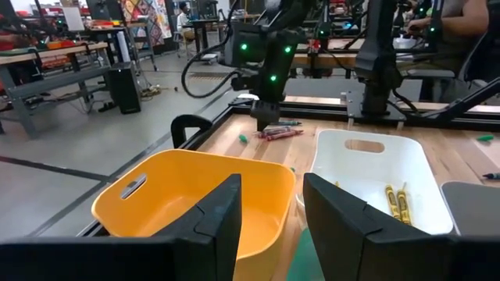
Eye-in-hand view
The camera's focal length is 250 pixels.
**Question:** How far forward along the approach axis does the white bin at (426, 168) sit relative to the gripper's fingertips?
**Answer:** 0.176 metres

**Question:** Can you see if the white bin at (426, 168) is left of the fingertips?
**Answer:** nope

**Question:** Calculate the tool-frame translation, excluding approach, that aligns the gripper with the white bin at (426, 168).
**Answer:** 0.199 metres to the right, 0.077 metres down

